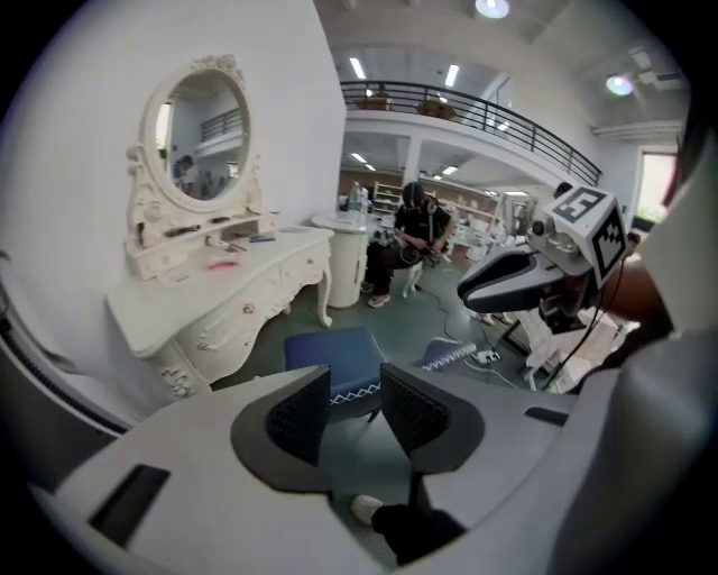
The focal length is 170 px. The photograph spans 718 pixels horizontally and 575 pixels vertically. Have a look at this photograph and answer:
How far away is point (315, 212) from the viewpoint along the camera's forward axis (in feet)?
5.214

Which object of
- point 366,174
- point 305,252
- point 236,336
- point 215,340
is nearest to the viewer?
point 215,340

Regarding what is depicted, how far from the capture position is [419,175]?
3319 millimetres

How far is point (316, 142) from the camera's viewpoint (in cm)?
120.0

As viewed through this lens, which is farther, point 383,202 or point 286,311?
point 383,202

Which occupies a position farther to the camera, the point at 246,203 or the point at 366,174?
the point at 366,174

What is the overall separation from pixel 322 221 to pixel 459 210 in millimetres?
3460

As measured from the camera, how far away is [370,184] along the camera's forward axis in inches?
208.55

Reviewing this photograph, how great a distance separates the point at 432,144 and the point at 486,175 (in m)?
2.220

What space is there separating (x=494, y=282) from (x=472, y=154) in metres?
4.631

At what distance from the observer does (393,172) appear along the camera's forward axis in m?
4.971

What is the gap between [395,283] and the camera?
2114 millimetres

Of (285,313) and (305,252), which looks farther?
(285,313)

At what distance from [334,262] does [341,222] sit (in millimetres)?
313

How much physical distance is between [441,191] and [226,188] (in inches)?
164.59

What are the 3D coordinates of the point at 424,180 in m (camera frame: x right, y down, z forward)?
(1.544, -2.440, 3.396)

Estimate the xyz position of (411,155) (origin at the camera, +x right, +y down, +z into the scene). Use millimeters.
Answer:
(1110, -2711, 2929)

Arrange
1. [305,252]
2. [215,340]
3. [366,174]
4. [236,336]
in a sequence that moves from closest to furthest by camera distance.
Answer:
[215,340]
[236,336]
[305,252]
[366,174]

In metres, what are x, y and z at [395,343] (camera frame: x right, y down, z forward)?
(0.296, 0.450, 1.272)

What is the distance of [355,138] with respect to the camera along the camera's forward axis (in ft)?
11.361

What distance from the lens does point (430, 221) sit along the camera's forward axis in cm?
144.5

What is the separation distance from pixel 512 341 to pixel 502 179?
4931mm

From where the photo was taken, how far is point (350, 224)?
4.179 ft
